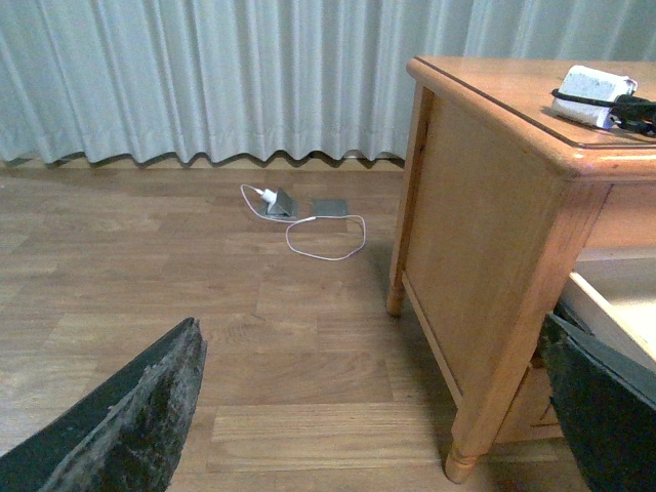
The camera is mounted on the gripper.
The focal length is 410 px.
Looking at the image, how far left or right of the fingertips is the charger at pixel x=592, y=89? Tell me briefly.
Roughly 20 centimeters to the right.
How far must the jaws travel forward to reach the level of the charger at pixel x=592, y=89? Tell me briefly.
The charger at pixel x=592, y=89: 26 centimeters.
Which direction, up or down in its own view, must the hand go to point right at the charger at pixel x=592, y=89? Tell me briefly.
Up, in the image.
